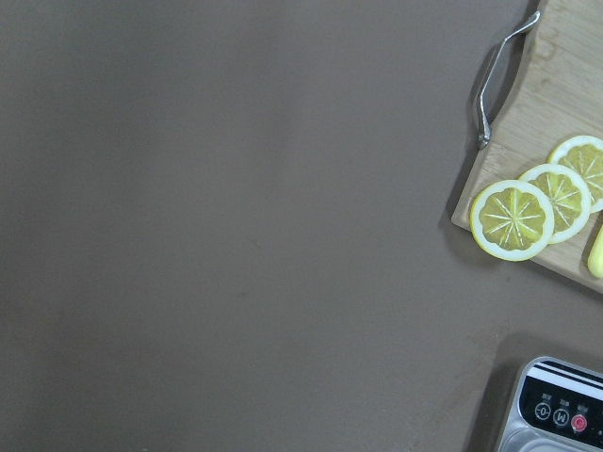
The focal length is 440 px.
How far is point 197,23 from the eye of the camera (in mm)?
320

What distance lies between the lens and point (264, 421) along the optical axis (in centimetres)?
31.2

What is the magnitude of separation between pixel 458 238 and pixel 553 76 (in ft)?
0.463

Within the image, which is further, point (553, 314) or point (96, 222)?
point (553, 314)

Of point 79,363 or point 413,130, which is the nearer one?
point 79,363

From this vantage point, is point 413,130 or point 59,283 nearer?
point 59,283

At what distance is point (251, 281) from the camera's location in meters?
0.315

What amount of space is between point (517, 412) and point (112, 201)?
1.057 feet

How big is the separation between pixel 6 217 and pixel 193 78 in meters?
0.162

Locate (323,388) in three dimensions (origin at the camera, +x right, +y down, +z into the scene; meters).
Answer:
(0.016, 0.116, 0.317)

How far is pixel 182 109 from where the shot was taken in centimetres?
31.6

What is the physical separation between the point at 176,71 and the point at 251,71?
0.176 ft

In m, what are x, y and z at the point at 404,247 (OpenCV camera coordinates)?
(0.077, 0.014, 0.327)

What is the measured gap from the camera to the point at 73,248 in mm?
304

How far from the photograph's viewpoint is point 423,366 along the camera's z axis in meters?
0.325

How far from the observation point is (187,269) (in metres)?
0.311

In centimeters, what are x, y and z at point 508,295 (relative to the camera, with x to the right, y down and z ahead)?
(15.7, 5.1, 33.3)

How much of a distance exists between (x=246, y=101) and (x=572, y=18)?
0.840ft

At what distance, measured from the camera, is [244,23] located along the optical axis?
323mm

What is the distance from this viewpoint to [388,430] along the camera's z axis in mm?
320
